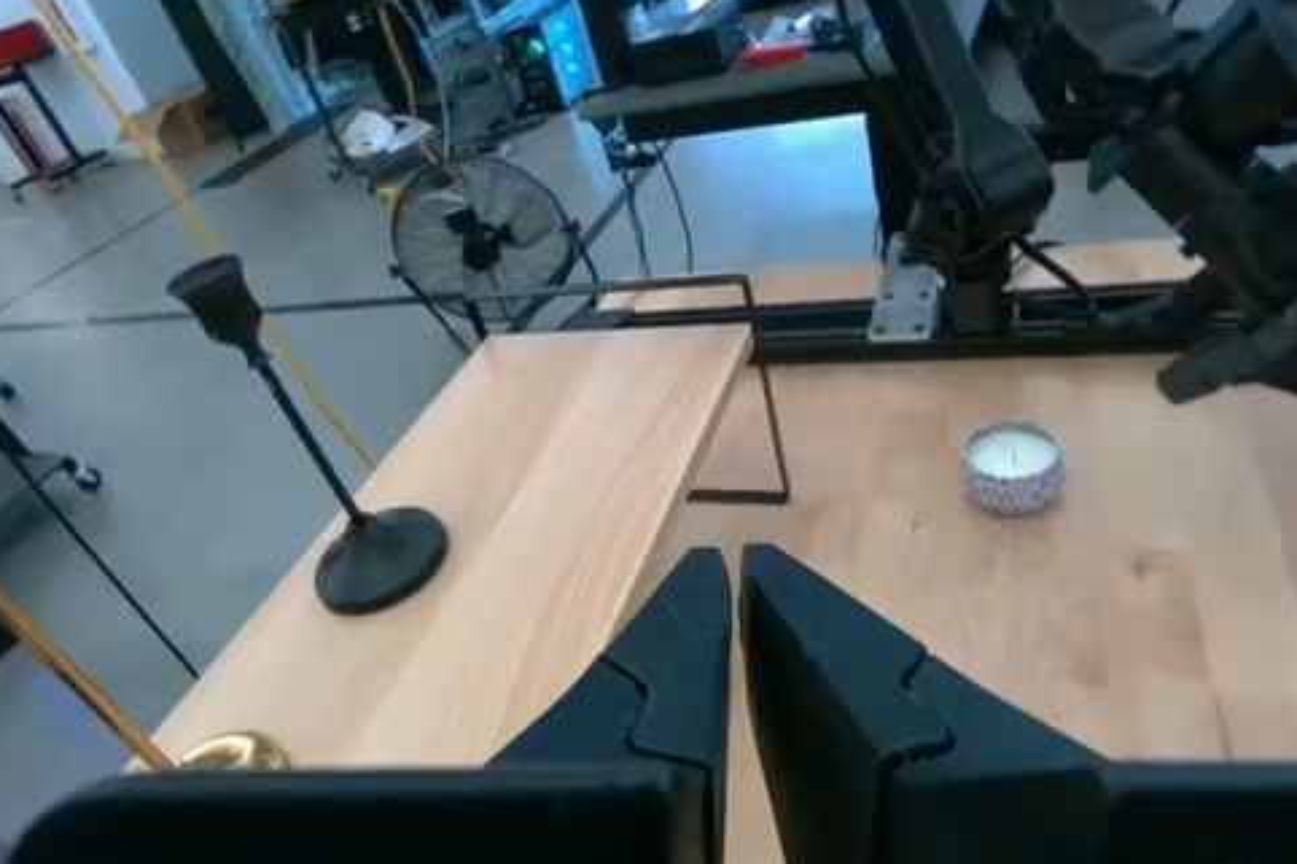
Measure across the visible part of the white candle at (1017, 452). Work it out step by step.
True size ~ 5.5 cm
Endpoints: (967, 452), (1058, 452)
Size in pixels = 1058 - 967 = 91 px
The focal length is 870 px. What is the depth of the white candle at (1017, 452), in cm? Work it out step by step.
Depth = focal length * true size / size in pixels = 870 * 5.5 / 91 = 52.6 cm
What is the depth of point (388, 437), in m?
2.54
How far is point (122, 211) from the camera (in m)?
5.39
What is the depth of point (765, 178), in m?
3.21
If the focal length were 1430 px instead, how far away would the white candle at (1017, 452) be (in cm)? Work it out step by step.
Depth = focal length * true size / size in pixels = 1430 * 5.5 / 91 = 86.4 cm
